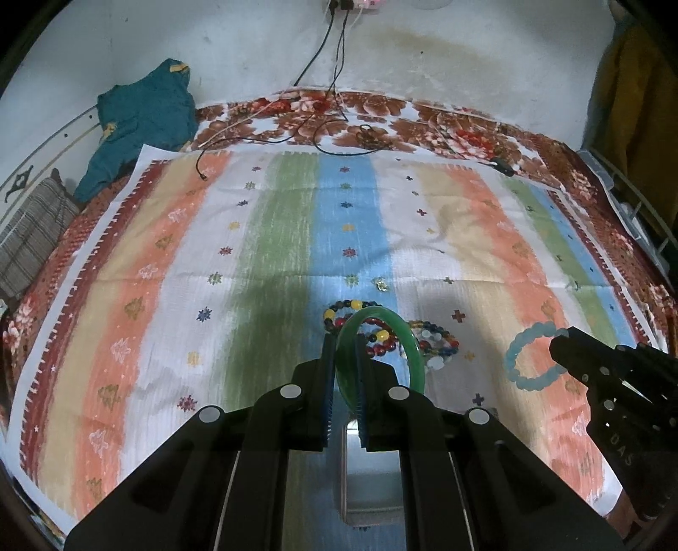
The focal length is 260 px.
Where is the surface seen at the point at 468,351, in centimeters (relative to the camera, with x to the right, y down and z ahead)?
(15.7, 9.0, 29.4)

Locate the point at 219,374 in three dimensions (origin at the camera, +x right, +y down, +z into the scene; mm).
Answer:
(-137, 105, 252)

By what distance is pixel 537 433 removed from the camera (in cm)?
21.7

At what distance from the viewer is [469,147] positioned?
2.240 feet

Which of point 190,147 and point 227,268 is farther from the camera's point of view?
point 190,147

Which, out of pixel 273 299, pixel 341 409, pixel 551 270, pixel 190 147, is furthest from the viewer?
pixel 190 147

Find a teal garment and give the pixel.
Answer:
(140, 118)

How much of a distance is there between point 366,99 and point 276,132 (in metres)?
0.35

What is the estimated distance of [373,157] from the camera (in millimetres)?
585

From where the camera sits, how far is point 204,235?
385 mm

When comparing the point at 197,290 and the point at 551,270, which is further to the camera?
the point at 551,270

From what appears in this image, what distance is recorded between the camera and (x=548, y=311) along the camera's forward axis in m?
0.34

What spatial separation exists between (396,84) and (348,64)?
0.609 ft

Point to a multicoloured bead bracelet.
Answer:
(436, 343)

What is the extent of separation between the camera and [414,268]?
1.207ft

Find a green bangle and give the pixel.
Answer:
(413, 347)

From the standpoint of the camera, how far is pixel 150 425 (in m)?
0.20

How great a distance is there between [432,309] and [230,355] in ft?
0.85

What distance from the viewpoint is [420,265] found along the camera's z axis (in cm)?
37.2

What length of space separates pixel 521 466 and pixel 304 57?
101.5 centimetres
